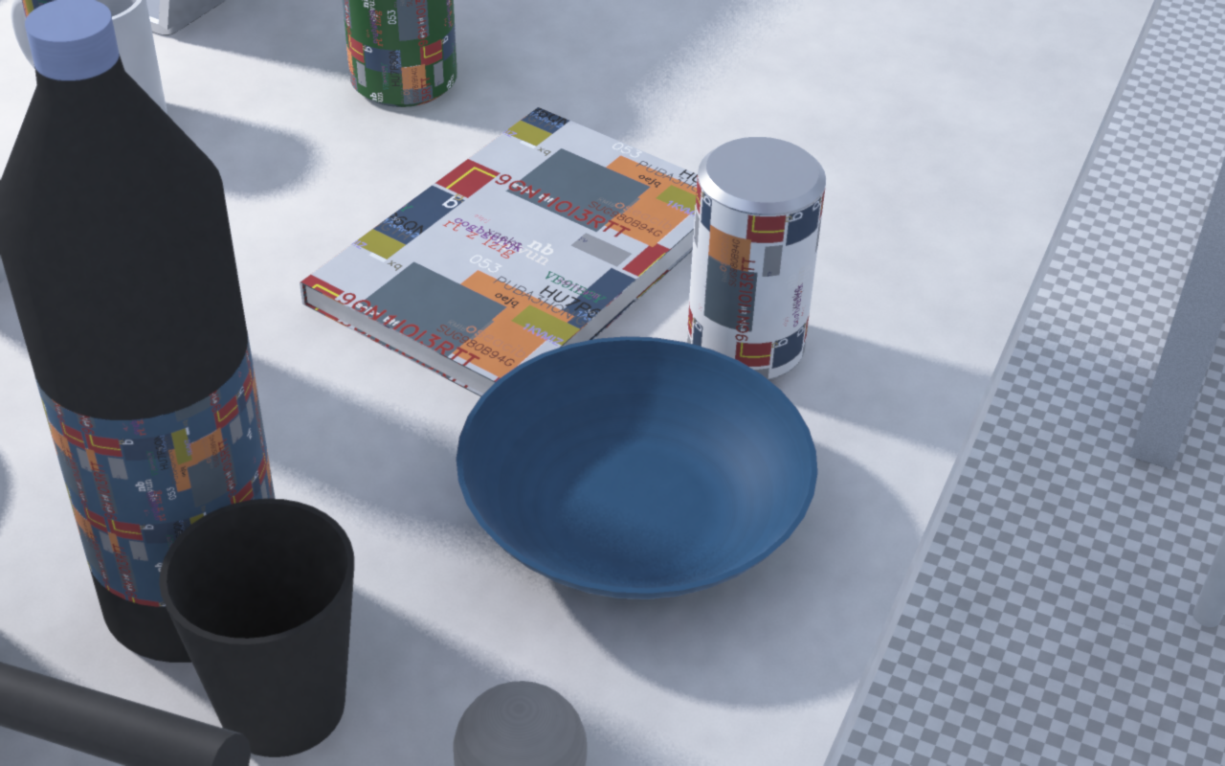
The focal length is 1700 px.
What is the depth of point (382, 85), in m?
1.110
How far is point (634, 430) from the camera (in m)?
0.895
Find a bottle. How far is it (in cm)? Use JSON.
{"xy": [127, 316], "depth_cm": 64.6}
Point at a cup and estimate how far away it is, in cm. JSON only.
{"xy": [260, 595], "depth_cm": 76.1}
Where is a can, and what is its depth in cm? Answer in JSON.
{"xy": [755, 252], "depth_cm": 86.8}
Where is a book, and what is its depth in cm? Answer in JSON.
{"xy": [513, 252], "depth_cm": 98.7}
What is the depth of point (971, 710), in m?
1.642
